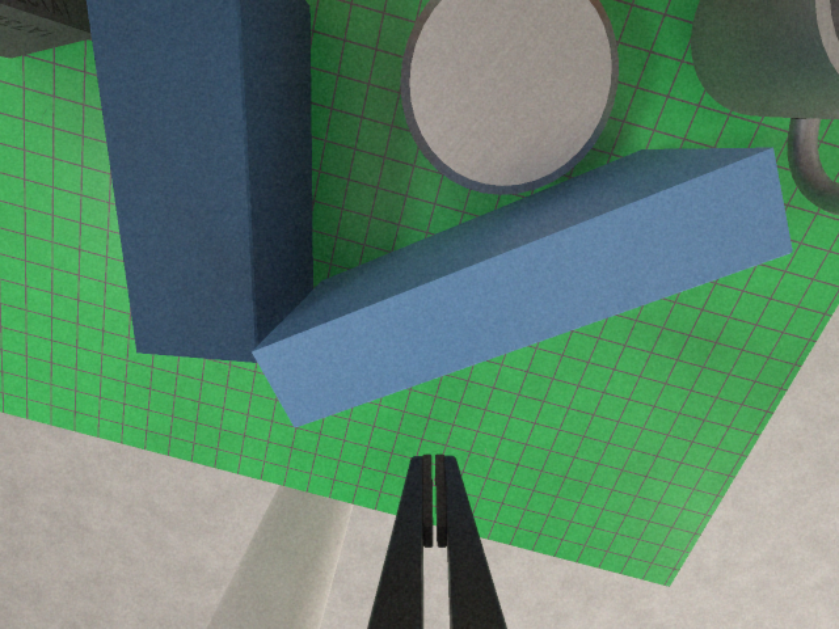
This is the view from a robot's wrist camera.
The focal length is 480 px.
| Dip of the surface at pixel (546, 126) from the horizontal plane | 0 degrees |
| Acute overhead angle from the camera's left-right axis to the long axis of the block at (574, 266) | 23 degrees |
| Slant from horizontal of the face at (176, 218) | 0 degrees |
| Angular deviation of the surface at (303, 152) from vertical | 0 degrees |
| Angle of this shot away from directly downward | 19 degrees |
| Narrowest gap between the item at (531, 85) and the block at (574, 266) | 6 mm |
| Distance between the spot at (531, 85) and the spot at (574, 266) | 83 mm |
